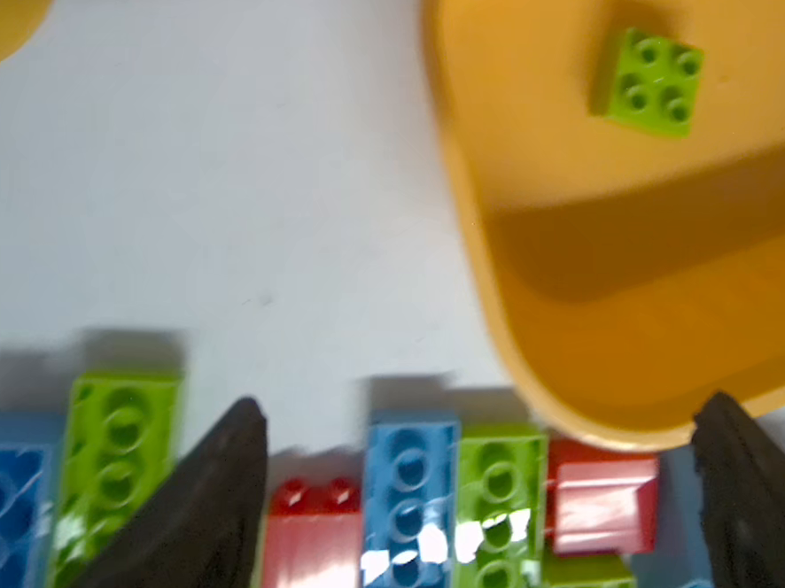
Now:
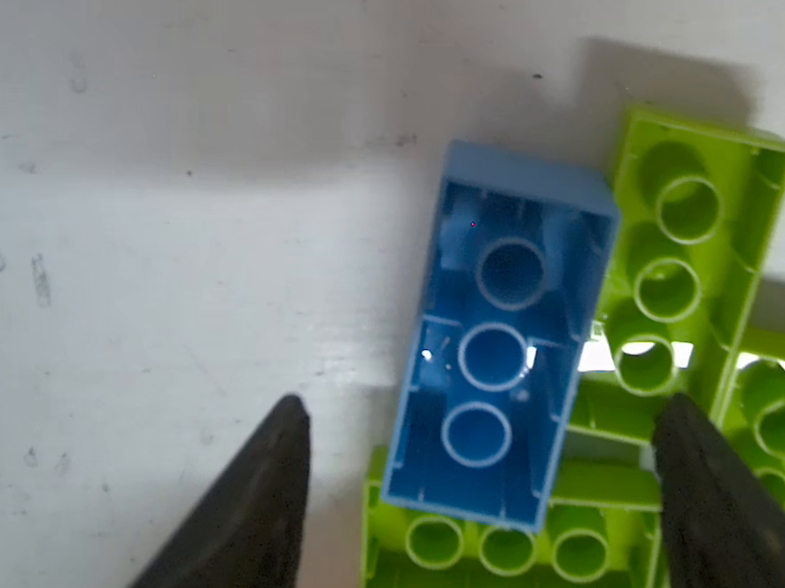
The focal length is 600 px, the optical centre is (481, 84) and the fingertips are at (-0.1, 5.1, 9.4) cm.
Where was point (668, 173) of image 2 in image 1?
[109, 410]
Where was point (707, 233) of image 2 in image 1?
[132, 445]
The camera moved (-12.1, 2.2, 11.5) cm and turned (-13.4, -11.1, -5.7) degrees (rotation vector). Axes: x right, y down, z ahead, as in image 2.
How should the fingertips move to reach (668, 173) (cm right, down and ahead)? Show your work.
In image 1: (109, 410)
Lens distortion: small
Without the rotation = (109, 410) rotated by (13.4, 11.1, 5.7) degrees = (258, 200)
Disparity in x = 258 - 668 = -410 px
Pixels from centre = 258 - 481 = -223 px
Depth = (focal length · move right - pixels from centre · move ahead) / disparity = (600 · (-12.1) - (-223) · 11.5) / (-410) = (-7260 - (-2564.5)) / (-410) = -4695.5 / (-410) = 11.5 cm
Right of the camera = (x - centre x) · depth / focal length = (668 - 481) · 11.5 / 600 = 3.6 cm
Down from the camera = (y - centre y) · depth / focal length = (173 - 84) · 11.5 / 600 = 1.7 cm
From the fingertips = (right, down, depth) - fingertips = (3.6, 1.7, 11.5) - (-0.1, 5.1, 9.4) = (3.7, -3.4, 2.1) cm
Between the fingers? no
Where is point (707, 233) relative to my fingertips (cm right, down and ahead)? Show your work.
In image 1: (132, 445)
Lens distortion: small
Without the rotation = (132, 445) rotated by (13.4, 11.1, 5.7) degrees = (276, 230)
Disparity in x = 276 - 707 = -431 px
Pixels from centre = 276 - 481 = -205 px
Depth = (focal length · move right - pixels from centre · move ahead) / disparity = (600 · (-12.1) - (-205) · 11.5) / (-431) = (-7260 - (-2357.5)) / (-431) = -4902.5 / (-431) = 11.4 cm
Right of the camera = (x - centre x) · depth / focal length = (707 - 481) · 11.4 / 600 = 4.3 cm
Down from the camera = (y - centre y) · depth / focal length = (233 - 84) · 11.4 / 600 = 2.8 cm
From the fingertips = (right, down, depth) - fingertips = (4.3, 2.8, 11.4) - (-0.1, 5.1, 9.4) = (4.4, -2.3, 2.0) cm
Between the fingers? no
